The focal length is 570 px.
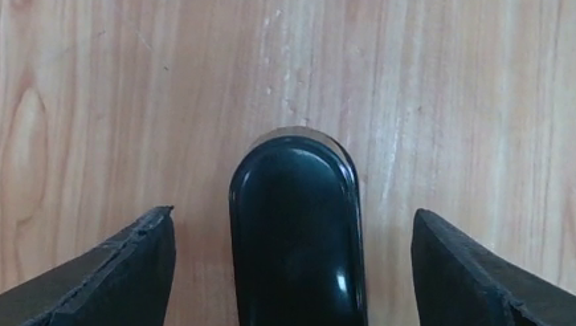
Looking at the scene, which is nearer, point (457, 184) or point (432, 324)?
point (432, 324)

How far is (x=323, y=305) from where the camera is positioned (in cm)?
12.1

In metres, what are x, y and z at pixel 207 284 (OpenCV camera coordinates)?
(-0.025, 0.038, 0.180)

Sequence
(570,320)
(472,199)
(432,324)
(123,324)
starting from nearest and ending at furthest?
(570,320)
(123,324)
(432,324)
(472,199)

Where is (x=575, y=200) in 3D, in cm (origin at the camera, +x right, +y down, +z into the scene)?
(8.9, 1.2, 17.5)

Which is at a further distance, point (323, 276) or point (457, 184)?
point (457, 184)

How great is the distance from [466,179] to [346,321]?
0.253 ft

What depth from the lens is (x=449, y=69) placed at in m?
0.181

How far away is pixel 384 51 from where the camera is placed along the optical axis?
183 millimetres

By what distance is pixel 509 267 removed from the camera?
105mm

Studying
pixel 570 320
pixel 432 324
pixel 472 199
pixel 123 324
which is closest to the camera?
pixel 570 320

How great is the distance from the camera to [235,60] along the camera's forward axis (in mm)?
186

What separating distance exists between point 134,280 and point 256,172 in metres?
0.033

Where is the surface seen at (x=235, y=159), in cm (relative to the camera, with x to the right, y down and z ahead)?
(-1.7, -0.1, 18.3)

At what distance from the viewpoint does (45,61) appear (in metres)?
0.189

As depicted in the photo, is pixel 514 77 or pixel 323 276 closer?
pixel 323 276

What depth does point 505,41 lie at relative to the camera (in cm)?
18.1

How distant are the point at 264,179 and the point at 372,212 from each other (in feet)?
0.221

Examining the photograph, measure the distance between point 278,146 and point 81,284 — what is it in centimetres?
4.8

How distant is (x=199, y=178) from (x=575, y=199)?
118 mm

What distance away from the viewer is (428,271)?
131mm

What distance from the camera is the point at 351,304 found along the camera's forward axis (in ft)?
0.398

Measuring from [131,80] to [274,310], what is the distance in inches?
3.95
